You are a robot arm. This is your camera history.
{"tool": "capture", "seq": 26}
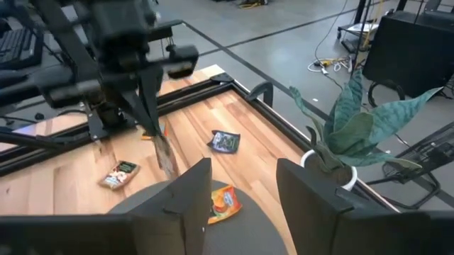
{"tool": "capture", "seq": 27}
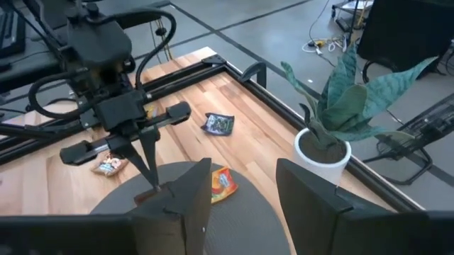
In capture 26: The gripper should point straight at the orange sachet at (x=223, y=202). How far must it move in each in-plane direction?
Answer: 0.013 meters left / 0.230 meters down
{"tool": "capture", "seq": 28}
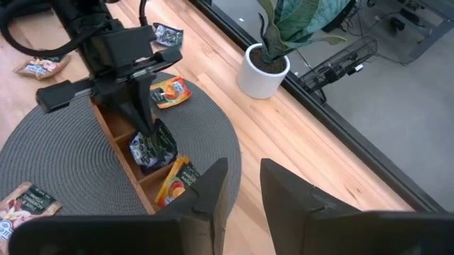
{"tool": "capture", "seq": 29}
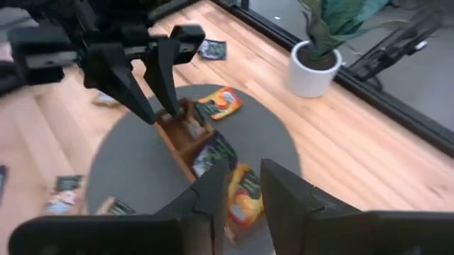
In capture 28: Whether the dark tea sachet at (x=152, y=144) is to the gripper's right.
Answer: no
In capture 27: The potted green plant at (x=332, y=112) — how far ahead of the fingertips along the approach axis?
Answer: approximately 0.223 meters
